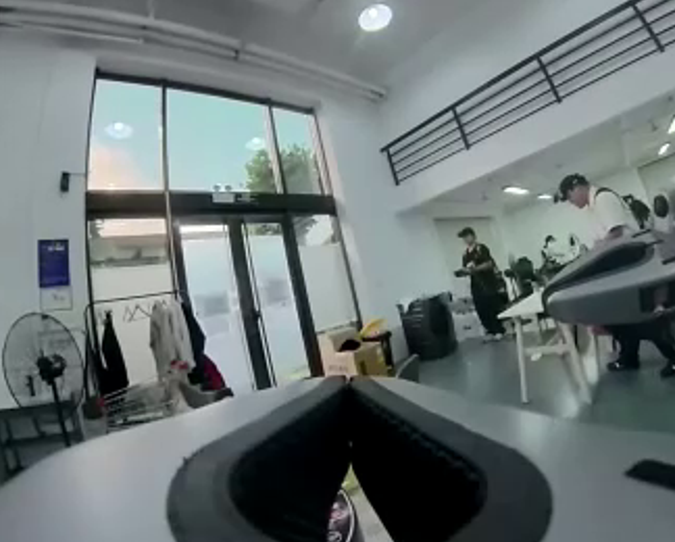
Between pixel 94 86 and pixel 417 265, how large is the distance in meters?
5.79

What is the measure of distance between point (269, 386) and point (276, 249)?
183.6cm

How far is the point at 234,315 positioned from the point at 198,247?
3.118 feet

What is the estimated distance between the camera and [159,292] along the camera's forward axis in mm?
3312

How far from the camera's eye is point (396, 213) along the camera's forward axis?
5.69 metres

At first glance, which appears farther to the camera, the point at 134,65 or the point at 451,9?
the point at 451,9

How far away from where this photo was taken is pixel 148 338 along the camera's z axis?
3069mm

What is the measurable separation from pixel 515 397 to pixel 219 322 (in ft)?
10.54

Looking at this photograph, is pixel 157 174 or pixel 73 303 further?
pixel 157 174

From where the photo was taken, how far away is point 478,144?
4.43m

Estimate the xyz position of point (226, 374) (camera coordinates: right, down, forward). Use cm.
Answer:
(-131.4, 124.3, 362.8)

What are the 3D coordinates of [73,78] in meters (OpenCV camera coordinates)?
(-3.189, -2.168, 2.676)

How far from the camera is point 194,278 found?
141.82 inches

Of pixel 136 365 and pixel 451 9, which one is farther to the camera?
pixel 451 9

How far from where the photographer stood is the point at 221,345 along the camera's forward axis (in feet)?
12.03

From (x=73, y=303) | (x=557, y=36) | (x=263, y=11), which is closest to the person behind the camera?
(x=73, y=303)

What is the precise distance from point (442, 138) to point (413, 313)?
294.9 centimetres

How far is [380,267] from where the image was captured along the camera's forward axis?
5128 mm

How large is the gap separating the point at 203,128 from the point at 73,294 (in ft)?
9.01

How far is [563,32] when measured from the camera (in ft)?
9.98

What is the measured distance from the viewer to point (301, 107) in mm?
5115

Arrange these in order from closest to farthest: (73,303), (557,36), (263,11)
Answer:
(73,303)
(557,36)
(263,11)

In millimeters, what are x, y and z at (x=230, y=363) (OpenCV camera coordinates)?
(-1278, 1129, 3684)
